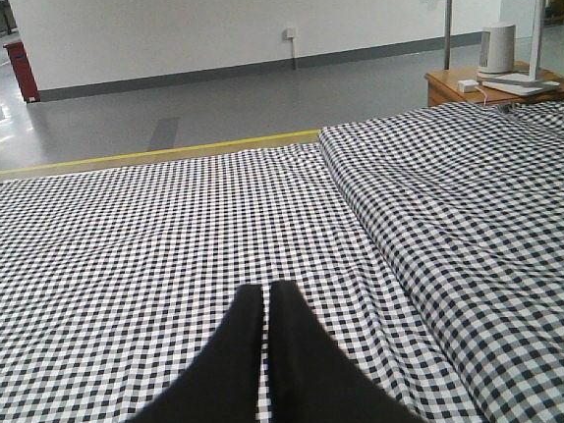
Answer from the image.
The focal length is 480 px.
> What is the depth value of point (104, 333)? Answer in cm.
about 79.6 cm
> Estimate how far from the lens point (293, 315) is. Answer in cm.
about 9.9 cm
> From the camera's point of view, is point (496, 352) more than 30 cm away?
yes
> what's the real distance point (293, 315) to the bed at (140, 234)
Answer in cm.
about 102.8 cm
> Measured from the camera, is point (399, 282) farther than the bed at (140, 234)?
no
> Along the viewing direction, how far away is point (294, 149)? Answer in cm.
about 144.7 cm
